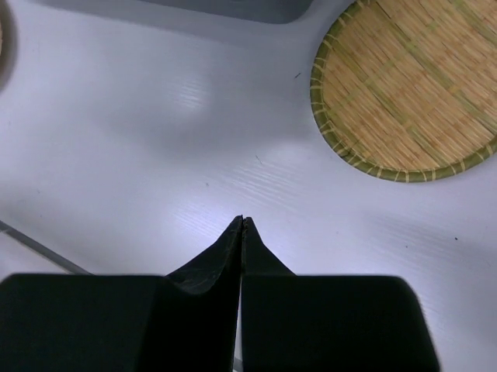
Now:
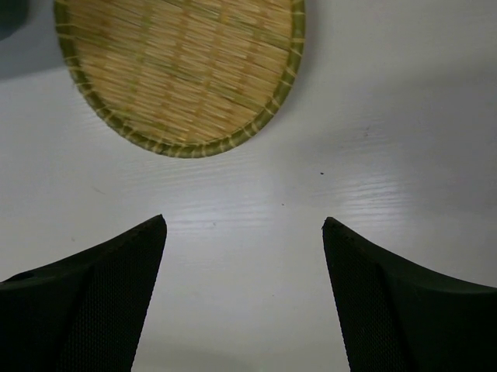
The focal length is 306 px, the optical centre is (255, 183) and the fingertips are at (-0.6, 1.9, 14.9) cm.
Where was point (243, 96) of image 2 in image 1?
[434, 149]
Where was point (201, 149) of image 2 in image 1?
[378, 170]
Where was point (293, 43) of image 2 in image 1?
out of view
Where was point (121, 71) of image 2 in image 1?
[348, 86]
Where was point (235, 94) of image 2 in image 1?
[428, 144]
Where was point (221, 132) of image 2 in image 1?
[400, 166]
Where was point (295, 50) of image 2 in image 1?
out of view
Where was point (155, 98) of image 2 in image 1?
[361, 116]
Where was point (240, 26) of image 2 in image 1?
[462, 101]
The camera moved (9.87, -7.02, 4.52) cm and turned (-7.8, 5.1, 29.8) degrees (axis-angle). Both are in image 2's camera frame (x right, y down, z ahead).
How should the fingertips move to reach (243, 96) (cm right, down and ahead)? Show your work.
Same point in image 1: (434, 149)
Lens distortion: small
With the camera's turn undone = (434, 149) rotated by (7.8, -5.1, -29.8) degrees = (357, 31)
Shift in x = 357 - 243 = 114 px
Pixels from centre = 357 - 255 = 102 px
Depth = (focal length * move right - pixels from centre * move ahead) / shift = (306 * 9.87 - 102 * 4.52) / 114 = (3020.22 - 461.04) / 114 = 2559.18 / 114 = 22.4 cm
Right of the camera = (x - centre x) * depth / focal length = (243 - 255) * 22.4 / 306 = -0.9 cm
Down from the camera = (y - centre y) * depth / focal length = (96 - 183) * 22.4 / 306 = -6.4 cm
From the fingertips = (right, down, depth) - fingertips = (-0.9, -6.4, 22.4) - (-0.6, 1.9, 14.9) = (-0.3, -8.3, 7.5) cm
Would closing now pinch that exact spot? no
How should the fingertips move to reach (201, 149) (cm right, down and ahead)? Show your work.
Same point in image 1: (378, 170)
Lens distortion: small
With the camera's turn undone = (378, 170) rotated by (7.8, -5.1, -29.8) degrees = (318, 78)
Shift in x = 318 - 201 = 117 px
Pixels from centre = 318 - 255 = 63 px
Depth = (focal length * move right - pixels from centre * move ahead) / shift = (306 * 9.87 - 63 * 4.52) / 117 = (3020.22 - 284.76) / 117 = 2735.46 / 117 = 23.4 cm
Right of the camera = (x - centre x) * depth / focal length = (201 - 255) * 23.4 / 306 = -4.1 cm
Down from the camera = (y - centre y) * depth / focal length = (149 - 183) * 23.4 / 306 = -2.6 cm
From the fingertips = (right, down, depth) - fingertips = (-4.1, -2.6, 23.4) - (-0.6, 1.9, 14.9) = (-3.5, -4.5, 8.5) cm
Would closing now pinch that exact spot? no
